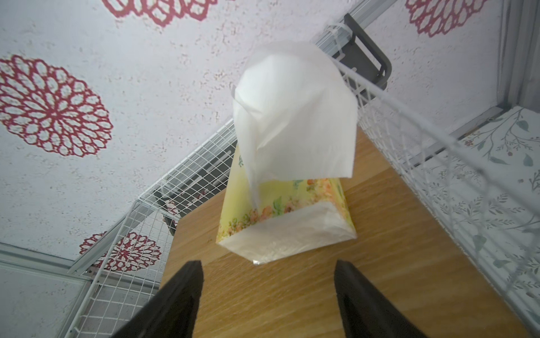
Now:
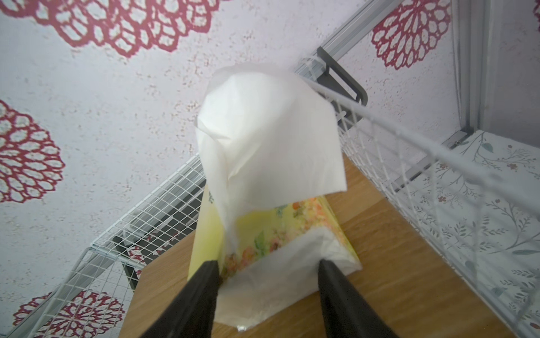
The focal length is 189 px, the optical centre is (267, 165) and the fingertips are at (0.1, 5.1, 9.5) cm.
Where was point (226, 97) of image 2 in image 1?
[263, 75]
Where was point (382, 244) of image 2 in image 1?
[383, 203]
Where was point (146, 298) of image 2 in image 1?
[185, 241]
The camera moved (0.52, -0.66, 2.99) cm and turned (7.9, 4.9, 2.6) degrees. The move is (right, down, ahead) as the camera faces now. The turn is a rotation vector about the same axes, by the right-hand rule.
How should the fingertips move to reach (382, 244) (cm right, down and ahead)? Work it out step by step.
In image 1: (383, 203)
Lens distortion: small, but non-square pixels can throw off triangulation
Depth by eye ≈ 10.9 cm
Right of the camera ≈ 6.6 cm
Down from the camera ≈ 4.2 cm
Offset = (right, down, depth) - fingertips = (6.6, 4.2, 10.9) - (0.1, 5.1, 9.5) = (6.5, -0.9, 1.4) cm
Between the fingers? no
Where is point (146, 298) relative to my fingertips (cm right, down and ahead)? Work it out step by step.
In image 1: (185, 241)
Lens distortion: small, but non-square pixels can throw off triangulation
Depth by eye ≈ 22.2 cm
Right of the camera ≈ -14.2 cm
Down from the camera ≈ 14.6 cm
Offset = (right, down, depth) - fingertips = (-14.2, 14.6, 22.2) - (0.1, 5.1, 9.5) = (-14.3, 9.5, 12.7) cm
Between the fingers? no
